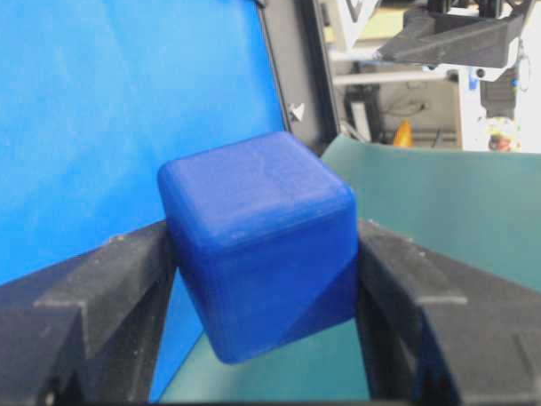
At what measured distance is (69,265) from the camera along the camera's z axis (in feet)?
0.364

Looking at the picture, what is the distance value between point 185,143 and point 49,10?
0.198 metres

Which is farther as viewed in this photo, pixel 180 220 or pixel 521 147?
pixel 521 147

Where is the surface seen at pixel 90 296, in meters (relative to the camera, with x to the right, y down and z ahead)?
(-0.030, 0.016, 0.095)

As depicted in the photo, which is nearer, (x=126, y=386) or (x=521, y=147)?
(x=126, y=386)

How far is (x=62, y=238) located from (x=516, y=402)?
424mm

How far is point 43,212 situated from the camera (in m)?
0.434

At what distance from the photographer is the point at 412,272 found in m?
0.106

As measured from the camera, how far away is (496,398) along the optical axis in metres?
0.077

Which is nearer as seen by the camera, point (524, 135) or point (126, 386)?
point (126, 386)

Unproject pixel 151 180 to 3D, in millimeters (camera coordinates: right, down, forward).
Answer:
(-113, -21, 546)

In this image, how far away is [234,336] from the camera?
0.128 metres

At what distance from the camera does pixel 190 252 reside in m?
0.122

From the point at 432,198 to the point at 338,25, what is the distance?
0.449 meters

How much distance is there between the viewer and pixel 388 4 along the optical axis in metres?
2.493

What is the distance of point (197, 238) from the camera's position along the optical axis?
0.118m

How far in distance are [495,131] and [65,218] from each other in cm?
260.2
